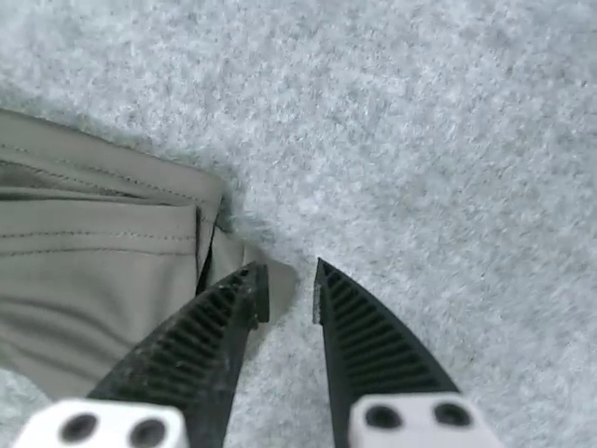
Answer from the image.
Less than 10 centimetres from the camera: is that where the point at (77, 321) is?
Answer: No
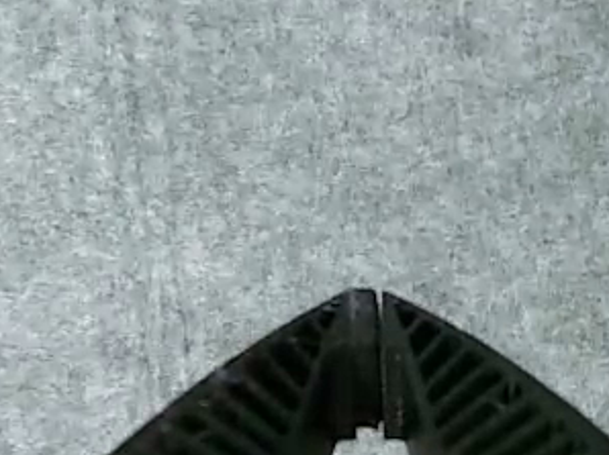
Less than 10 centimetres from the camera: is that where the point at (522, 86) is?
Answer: No
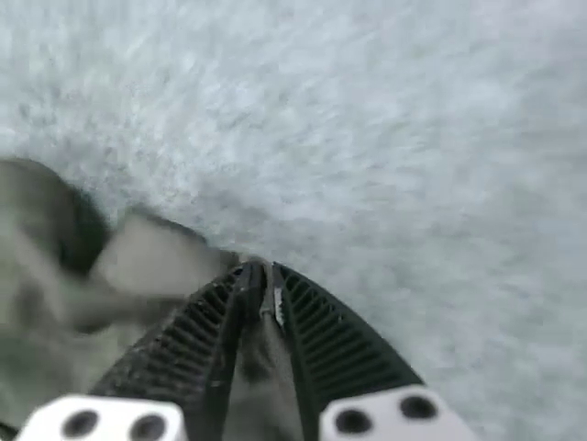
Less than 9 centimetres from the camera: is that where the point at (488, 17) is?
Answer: No
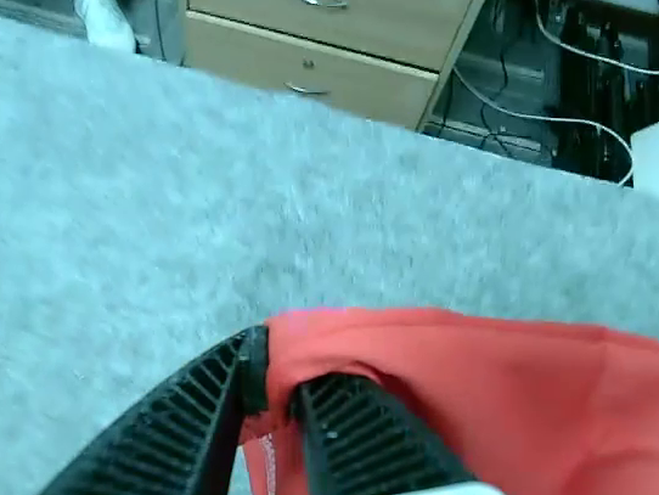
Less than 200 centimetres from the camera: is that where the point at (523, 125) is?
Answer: Yes
